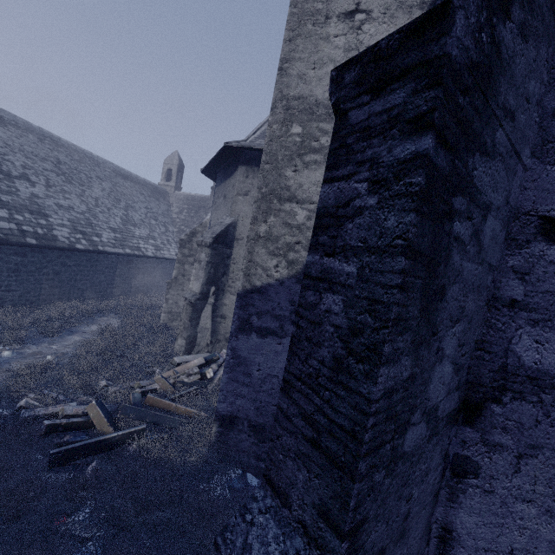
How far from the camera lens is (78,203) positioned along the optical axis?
574 inches

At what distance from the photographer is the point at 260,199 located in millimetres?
4961

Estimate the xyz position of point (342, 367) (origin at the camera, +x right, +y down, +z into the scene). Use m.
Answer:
(0.32, 0.45, 1.39)

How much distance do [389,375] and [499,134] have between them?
5.19 ft

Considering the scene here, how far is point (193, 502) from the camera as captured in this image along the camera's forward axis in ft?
12.4

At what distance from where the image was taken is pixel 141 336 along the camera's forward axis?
392 inches

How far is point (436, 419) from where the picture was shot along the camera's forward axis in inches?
71.4

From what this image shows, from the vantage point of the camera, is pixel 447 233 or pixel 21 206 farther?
pixel 21 206

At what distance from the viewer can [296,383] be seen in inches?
63.7

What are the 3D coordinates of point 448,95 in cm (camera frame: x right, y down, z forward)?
(78, -83, 126)

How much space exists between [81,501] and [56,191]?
15.0m

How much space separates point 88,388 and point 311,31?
8.51 meters

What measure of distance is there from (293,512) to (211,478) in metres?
3.88

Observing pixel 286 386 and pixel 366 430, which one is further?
pixel 286 386

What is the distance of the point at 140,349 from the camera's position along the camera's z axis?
343 inches

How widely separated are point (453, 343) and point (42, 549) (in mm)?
4537

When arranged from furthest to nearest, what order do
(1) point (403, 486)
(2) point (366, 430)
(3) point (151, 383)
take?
(3) point (151, 383) → (1) point (403, 486) → (2) point (366, 430)

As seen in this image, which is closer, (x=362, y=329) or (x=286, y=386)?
(x=362, y=329)

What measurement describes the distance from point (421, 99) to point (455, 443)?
7.84 ft

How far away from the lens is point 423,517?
197cm

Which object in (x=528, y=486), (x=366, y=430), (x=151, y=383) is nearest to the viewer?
(x=366, y=430)

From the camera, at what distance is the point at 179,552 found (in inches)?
120

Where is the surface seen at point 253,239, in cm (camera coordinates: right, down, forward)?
(-43, -68, 498)
